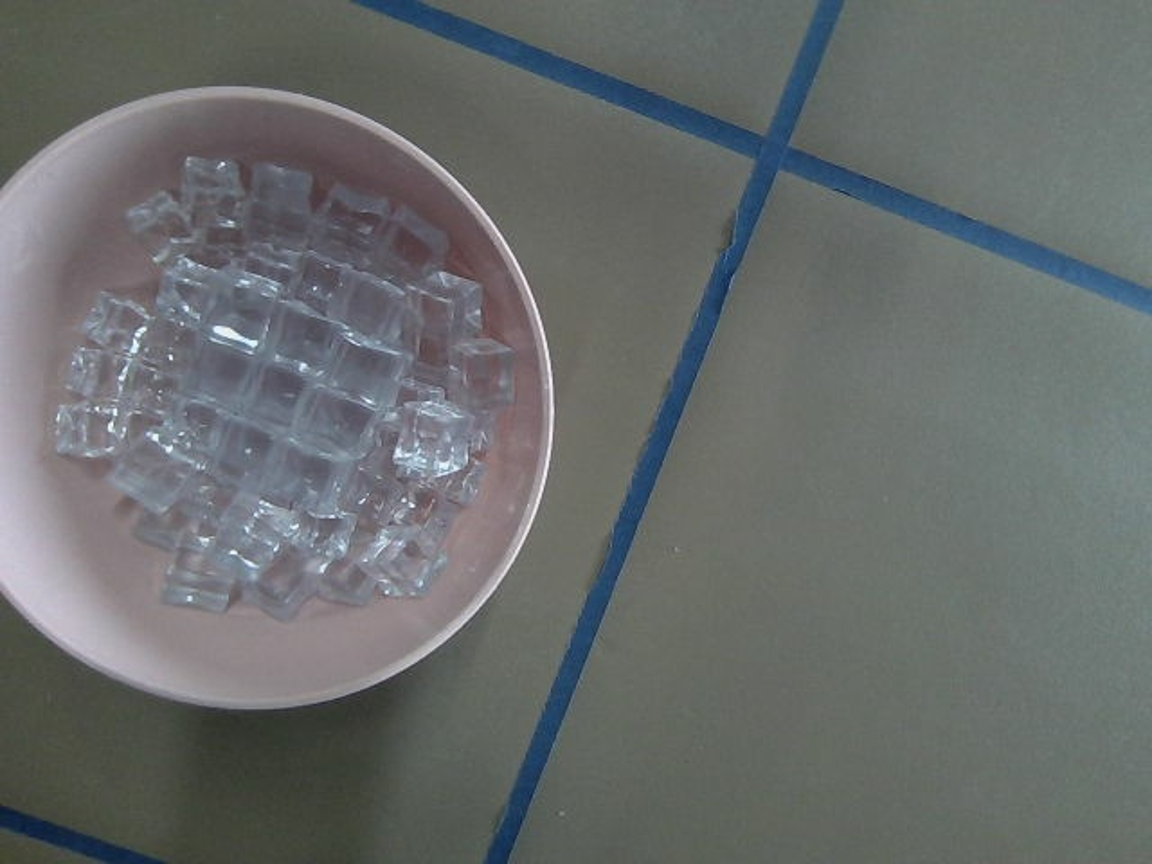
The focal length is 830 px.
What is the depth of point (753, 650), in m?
0.377
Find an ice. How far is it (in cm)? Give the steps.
Pixel: (434, 427)
Endpoints: (429, 476), (436, 401)
Span in the image = √((436 − 429)² + (476 − 401)²) = 75 px
Physical span ≈ 2.9 cm
Depth = focal length × physical span / span in the image = 830 × 2.9 / 75 = 32.1 cm
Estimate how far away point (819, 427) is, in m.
0.369
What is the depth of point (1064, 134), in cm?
35.9
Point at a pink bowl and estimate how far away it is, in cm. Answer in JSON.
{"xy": [81, 580], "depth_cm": 30.4}
